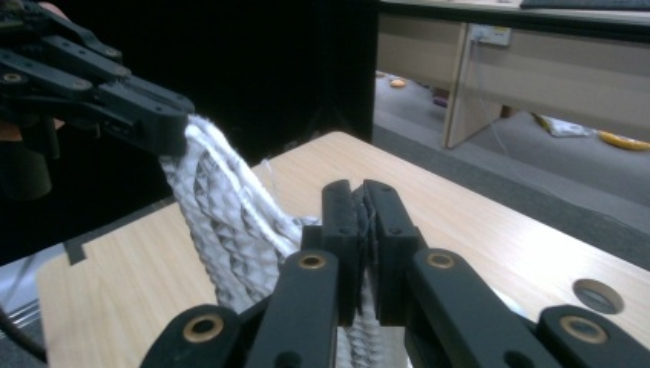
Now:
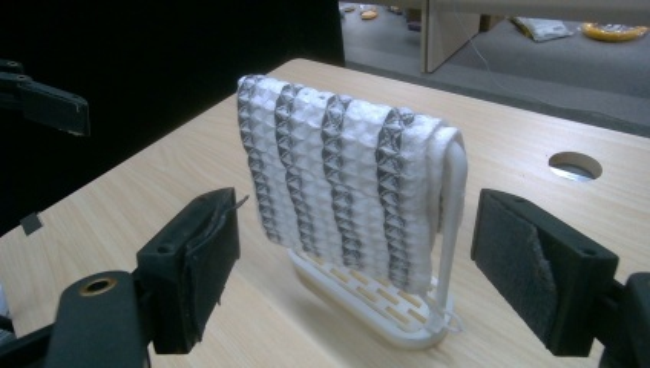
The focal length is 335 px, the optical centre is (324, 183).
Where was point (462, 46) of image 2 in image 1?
[482, 128]
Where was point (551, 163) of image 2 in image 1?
[574, 287]
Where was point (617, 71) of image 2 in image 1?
[629, 178]
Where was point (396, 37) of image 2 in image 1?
[421, 108]
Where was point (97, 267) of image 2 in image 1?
[135, 313]
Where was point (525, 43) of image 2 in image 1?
[542, 135]
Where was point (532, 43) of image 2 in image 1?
[549, 137]
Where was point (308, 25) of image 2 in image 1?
[344, 89]
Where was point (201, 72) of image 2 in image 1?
[239, 117]
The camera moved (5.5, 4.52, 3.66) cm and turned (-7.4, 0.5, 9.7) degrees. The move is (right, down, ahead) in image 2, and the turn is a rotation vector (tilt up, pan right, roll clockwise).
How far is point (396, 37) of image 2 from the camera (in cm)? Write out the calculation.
Match in image 1: (421, 108)
Lens distortion: small
Corrected for the turn = (421, 108) rotated by (7.4, -0.5, -9.7) degrees = (404, 45)
Disparity in x = 404 - 396 = 8 px, too small to triangulate
Depth by eye ≈ 211.9 cm
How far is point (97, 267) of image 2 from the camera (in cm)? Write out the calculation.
Match in image 1: (135, 313)
Lens distortion: small
Corrected for the turn = (135, 313) rotated by (7.4, -0.5, -9.7) degrees = (160, 294)
Disparity in x = 160 - 97 = 63 px
Pixels from centre = 160 - 324 = -164 px
Depth = (focal length × move right - pixels from centre × move ahead) / disparity = (335 × 5.5 - (-164) × 3.66) / 63 = (1842.5 - (-600.24)) / 63 = 2442.74 / 63 = 38.8 cm
